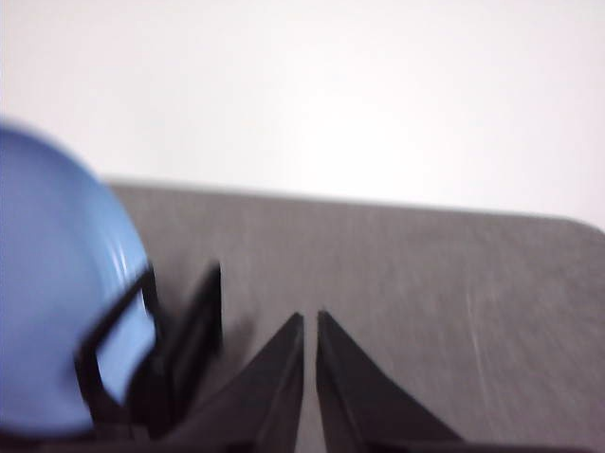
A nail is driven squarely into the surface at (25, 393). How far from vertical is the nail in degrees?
28
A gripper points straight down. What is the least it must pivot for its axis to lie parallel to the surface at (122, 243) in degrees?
31
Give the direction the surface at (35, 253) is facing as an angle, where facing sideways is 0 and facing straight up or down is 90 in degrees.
27
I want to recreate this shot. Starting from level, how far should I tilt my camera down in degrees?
23
